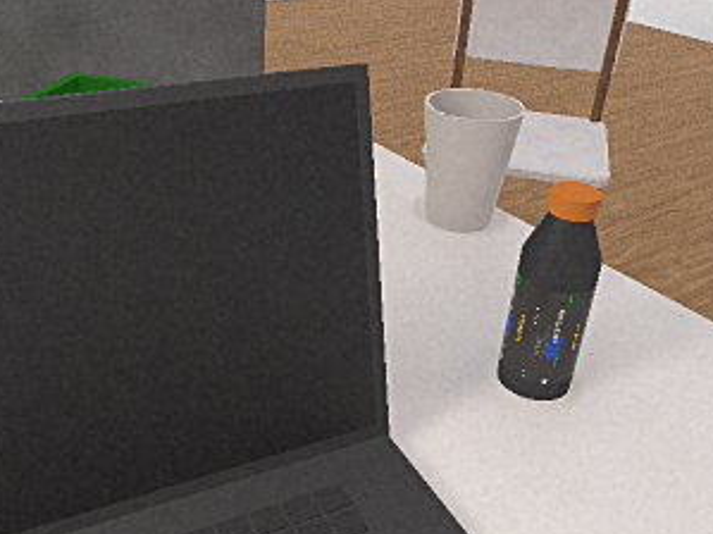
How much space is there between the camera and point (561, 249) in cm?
49.6

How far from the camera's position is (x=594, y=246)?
0.501 m

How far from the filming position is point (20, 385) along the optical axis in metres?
0.374

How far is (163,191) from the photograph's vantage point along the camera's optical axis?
387 mm

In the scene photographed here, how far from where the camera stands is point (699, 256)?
2578 millimetres

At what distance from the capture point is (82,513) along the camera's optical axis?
40.4cm

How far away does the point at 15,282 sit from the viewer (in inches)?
14.26

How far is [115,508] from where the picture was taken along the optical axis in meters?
0.413

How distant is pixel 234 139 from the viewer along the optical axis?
15.73 inches

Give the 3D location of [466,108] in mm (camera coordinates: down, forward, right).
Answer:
(-149, 759, 102)
